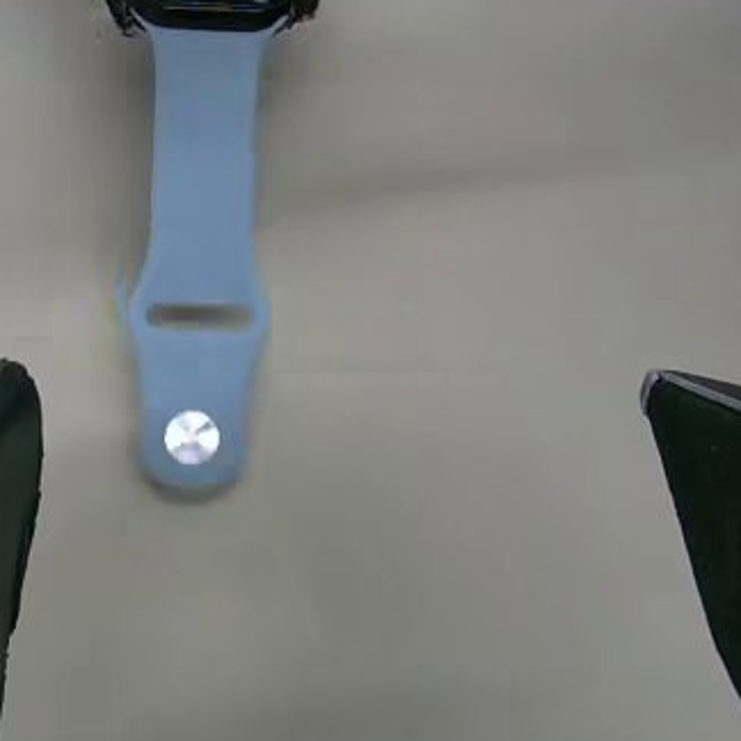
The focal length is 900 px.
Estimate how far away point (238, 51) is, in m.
0.195
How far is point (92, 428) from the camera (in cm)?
18.0
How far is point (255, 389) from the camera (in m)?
0.183
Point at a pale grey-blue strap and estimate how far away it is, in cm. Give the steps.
Position in the image: (197, 303)
Opposite edges: (191, 488), (202, 31)
Span in the image = √((202 - 191)² + (488 - 31)²) = 457 px
Real span ≈ 9.9 cm
Depth = focal length × real span / span in the image = 900 × 9.9 / 457 = 19.5 cm
